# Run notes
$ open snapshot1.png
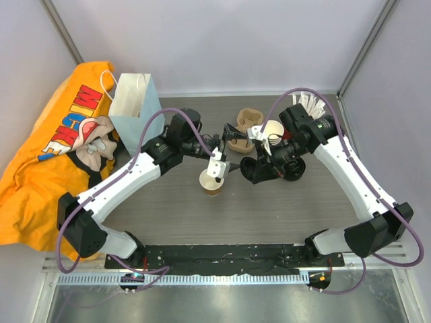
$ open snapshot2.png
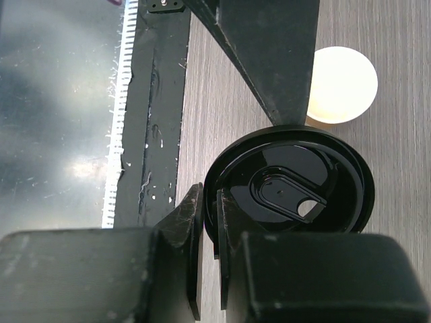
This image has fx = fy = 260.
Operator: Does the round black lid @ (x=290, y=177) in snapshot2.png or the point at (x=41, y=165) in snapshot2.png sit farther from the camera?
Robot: The point at (x=41, y=165) in snapshot2.png
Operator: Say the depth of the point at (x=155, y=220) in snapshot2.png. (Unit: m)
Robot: 0.423 meters
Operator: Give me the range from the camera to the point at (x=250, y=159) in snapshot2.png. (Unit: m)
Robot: 0.143 meters
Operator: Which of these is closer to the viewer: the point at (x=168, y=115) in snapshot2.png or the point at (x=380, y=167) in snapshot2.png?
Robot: The point at (x=380, y=167) in snapshot2.png
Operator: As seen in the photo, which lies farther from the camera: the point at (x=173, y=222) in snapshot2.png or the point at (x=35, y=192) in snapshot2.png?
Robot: The point at (x=35, y=192) in snapshot2.png
